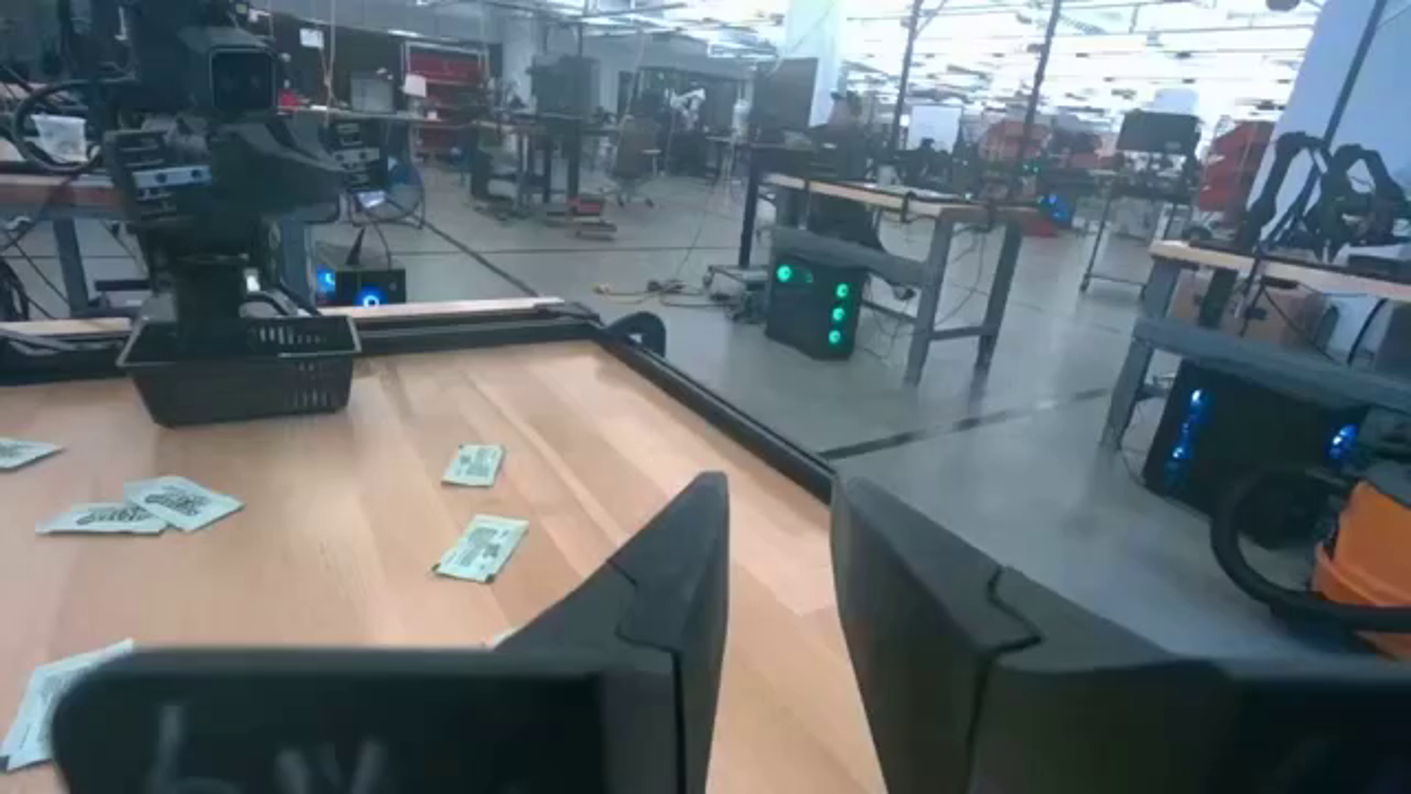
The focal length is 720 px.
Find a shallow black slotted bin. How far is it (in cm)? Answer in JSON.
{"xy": [267, 367], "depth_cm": 53.2}
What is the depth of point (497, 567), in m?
0.41
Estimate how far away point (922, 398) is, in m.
3.19
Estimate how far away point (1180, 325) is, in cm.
263.2
